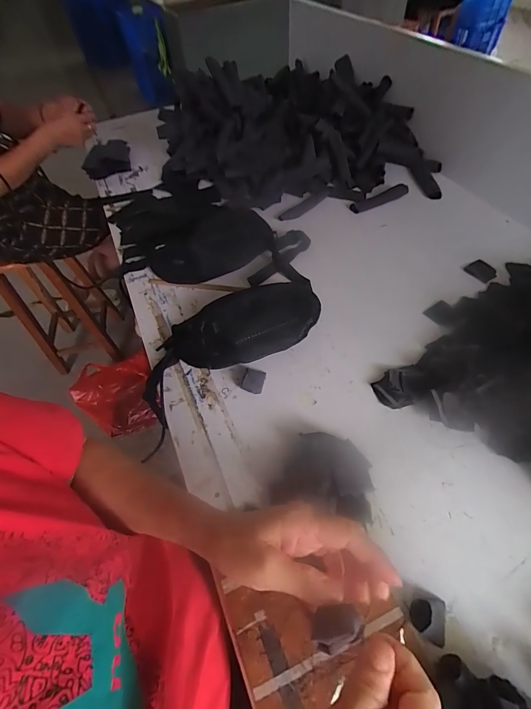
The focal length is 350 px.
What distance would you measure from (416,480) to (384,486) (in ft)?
0.15

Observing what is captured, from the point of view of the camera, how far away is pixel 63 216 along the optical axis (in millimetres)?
1112

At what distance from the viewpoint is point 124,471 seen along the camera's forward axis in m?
0.34

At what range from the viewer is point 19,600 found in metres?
0.20

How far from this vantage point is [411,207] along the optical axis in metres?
0.88

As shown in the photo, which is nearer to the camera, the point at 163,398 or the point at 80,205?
the point at 163,398

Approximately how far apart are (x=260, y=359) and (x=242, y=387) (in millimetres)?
62

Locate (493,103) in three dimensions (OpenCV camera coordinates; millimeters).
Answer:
(551, -607, 840)

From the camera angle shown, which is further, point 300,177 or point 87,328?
point 87,328

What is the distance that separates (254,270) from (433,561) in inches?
23.83

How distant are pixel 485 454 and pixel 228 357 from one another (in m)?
0.41

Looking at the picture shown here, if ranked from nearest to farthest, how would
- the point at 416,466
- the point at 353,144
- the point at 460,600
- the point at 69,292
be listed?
the point at 460,600 < the point at 416,466 < the point at 353,144 < the point at 69,292

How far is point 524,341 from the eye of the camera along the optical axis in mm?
529

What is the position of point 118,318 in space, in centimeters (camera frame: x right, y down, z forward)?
(-74.6, -18.4, 176.2)

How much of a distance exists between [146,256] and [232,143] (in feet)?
1.62

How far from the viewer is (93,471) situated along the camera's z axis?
33.4 cm

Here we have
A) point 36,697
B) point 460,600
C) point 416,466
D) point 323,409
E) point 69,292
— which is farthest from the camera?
point 69,292

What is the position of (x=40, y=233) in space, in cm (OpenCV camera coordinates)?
(-70.3, -37.7, 108.6)

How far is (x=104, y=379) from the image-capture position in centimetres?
144.3

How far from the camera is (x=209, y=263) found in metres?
0.80

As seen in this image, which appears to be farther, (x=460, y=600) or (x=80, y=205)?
(x=80, y=205)

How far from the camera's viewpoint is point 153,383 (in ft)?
2.00

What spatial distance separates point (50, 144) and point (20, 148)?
0.09 meters
